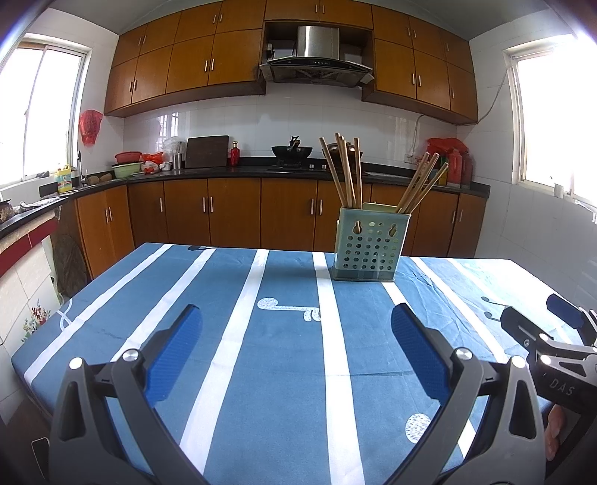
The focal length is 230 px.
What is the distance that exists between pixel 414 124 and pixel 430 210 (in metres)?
0.969

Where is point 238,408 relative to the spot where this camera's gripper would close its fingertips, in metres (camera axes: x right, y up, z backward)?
(-0.058, -0.126, -0.045)

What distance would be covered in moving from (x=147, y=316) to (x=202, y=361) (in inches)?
5.15

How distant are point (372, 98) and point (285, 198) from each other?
4.013 feet

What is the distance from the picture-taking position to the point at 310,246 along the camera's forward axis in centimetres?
164.0

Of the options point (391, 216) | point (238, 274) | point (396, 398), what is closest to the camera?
point (396, 398)

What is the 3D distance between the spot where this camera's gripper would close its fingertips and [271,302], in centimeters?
23.8

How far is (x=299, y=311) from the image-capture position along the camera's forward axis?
337 millimetres

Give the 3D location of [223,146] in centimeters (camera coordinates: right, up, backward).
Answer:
(-66.4, 86.3, -184.6)

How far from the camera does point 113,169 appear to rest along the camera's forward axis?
1.631 metres

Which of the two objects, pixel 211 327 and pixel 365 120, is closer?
pixel 211 327

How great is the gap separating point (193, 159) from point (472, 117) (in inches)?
104.46

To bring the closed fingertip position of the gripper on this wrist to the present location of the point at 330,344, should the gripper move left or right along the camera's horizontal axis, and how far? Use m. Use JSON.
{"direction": "right", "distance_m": 0.042}

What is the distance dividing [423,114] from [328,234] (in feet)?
5.271

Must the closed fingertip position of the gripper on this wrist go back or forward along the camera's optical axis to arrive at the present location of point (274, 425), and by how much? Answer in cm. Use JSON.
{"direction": "forward", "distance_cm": 3.2}

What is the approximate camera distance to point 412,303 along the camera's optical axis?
1.186 ft

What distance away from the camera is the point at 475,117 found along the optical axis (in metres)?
1.426

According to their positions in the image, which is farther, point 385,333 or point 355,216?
point 355,216

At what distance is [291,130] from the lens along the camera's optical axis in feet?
6.126

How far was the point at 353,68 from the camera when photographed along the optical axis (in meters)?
1.299

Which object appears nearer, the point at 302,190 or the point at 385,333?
the point at 385,333

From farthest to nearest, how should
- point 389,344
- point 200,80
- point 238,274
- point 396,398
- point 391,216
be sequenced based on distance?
point 200,80, point 238,274, point 391,216, point 389,344, point 396,398

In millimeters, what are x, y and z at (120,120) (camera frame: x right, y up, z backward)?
(-1935, 1340, -1662)

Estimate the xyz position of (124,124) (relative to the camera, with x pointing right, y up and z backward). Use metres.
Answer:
(-1.931, 1.331, -1.744)

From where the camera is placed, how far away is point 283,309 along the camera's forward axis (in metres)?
0.341

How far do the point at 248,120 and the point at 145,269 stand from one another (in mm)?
1835

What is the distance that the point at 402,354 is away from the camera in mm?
251
